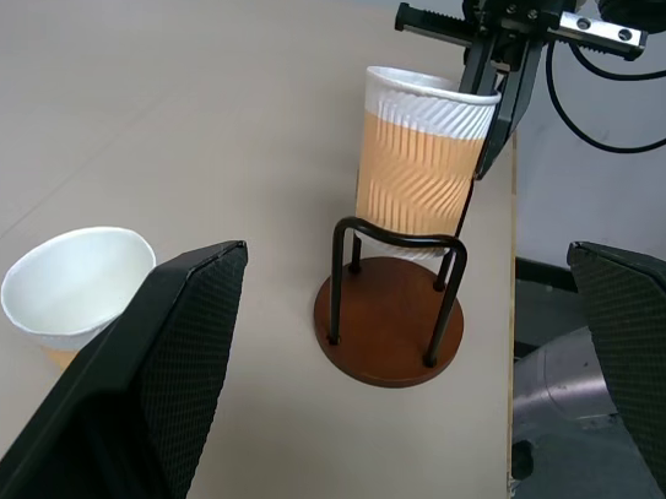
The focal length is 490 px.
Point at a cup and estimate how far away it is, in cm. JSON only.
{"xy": [80, 278], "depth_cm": 27.6}
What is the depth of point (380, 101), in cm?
23.0
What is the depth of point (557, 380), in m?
0.471
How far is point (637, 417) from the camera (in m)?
0.080
